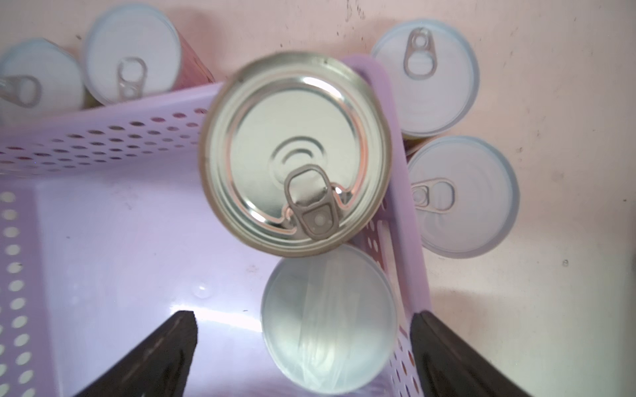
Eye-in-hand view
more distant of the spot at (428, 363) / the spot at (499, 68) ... The spot at (499, 68).
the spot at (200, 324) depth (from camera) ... 0.210 metres.
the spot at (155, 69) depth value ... 0.159 metres.
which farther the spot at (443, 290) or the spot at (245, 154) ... The spot at (443, 290).
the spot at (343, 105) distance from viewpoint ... 0.100 metres.
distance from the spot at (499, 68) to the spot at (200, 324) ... 0.359 metres.
